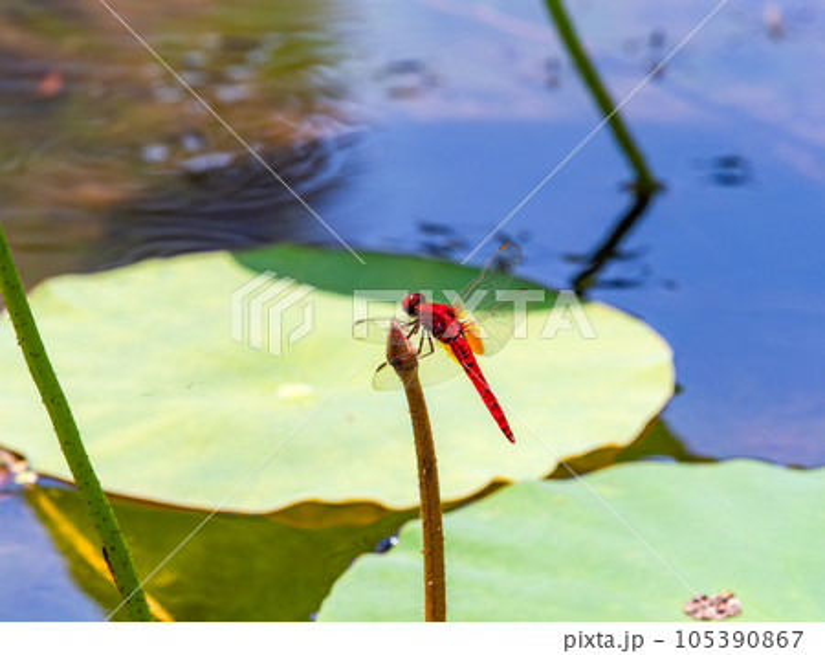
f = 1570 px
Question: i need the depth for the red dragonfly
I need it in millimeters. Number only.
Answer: 358

